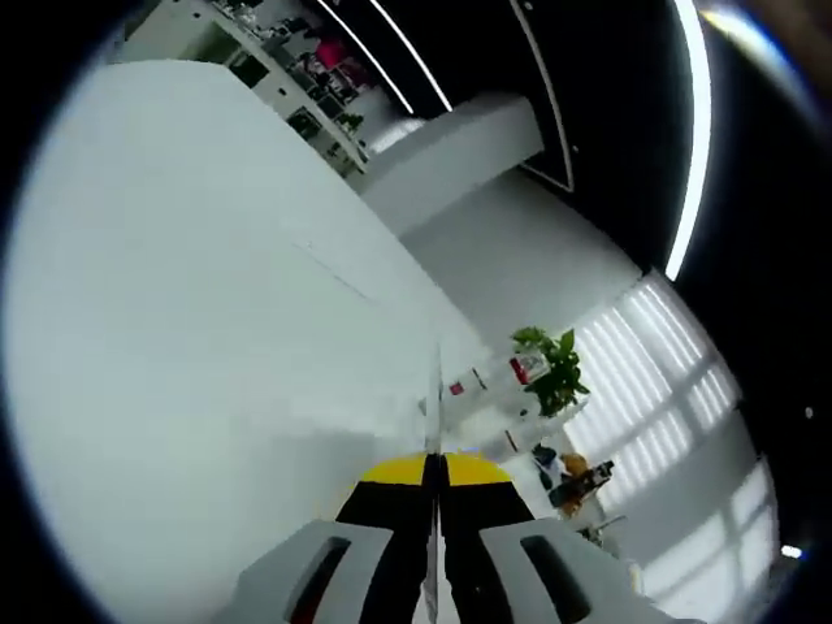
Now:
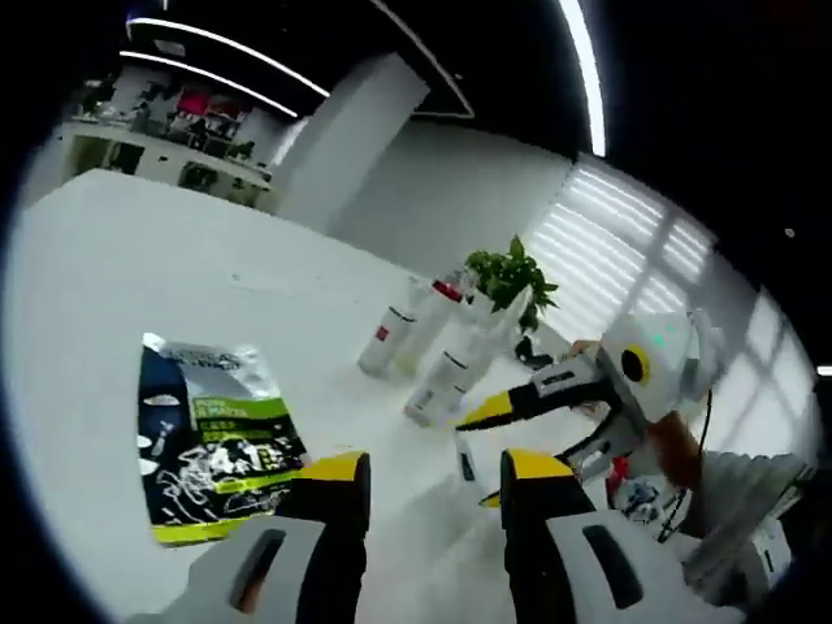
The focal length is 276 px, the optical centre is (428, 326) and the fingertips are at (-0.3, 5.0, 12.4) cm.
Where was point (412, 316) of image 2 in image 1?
[486, 383]
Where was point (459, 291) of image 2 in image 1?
[527, 377]
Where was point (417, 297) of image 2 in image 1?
[497, 368]
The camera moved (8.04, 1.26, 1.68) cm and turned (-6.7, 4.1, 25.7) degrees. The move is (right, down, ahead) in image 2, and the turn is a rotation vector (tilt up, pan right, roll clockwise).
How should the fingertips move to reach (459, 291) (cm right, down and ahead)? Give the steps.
Match in image 1: (527, 377)
Lens distortion: too large to triangulate
Depth: about 35.3 cm
Right of the camera = (x - centre x) * depth / focal length = (459 - 428) * 35.3 / 276 = 4.0 cm
Down from the camera = (y - centre y) * depth / focal length = (291 - 326) * 35.3 / 276 = -4.5 cm
Offset = (right, down, depth) - fingertips = (4.0, -4.5, 35.3) - (-0.3, 5.0, 12.4) = (4.3, -9.5, 22.9) cm
Between the fingers? no
